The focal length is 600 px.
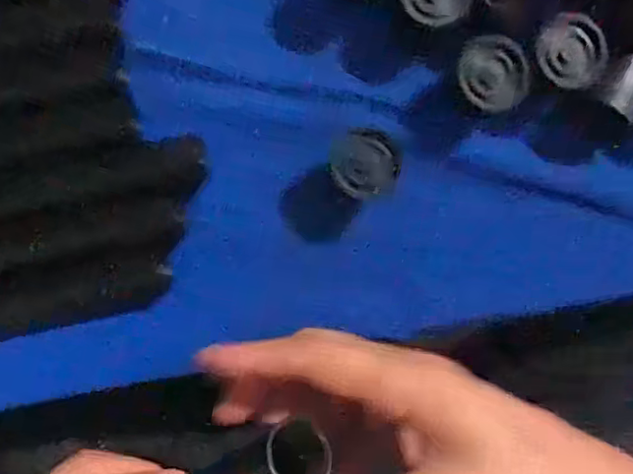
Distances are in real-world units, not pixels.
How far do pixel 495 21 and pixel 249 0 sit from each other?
0.415 feet

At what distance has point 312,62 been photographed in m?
0.32

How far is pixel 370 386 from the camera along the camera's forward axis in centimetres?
22.2

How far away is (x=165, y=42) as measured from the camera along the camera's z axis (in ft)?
1.03

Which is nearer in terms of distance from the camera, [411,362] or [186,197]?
[411,362]

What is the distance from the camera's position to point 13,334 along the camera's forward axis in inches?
12.38

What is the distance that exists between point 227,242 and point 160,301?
4.6cm

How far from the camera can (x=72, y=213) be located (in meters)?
0.32

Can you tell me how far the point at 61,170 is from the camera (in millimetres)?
315

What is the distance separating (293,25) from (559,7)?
0.447ft

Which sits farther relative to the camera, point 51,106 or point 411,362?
point 51,106

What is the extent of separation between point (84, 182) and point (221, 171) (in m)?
0.07

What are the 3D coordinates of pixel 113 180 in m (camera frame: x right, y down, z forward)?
(-0.104, -0.029, 0.318)

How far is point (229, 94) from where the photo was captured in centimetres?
31.9

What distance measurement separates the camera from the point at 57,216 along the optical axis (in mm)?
315

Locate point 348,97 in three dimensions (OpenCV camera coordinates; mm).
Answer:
(17, -73, 317)

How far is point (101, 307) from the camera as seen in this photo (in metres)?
0.32

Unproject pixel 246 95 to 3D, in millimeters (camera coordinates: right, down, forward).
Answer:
(-36, -74, 319)

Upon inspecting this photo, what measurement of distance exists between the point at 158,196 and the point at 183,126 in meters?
0.04

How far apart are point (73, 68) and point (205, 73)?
64 millimetres
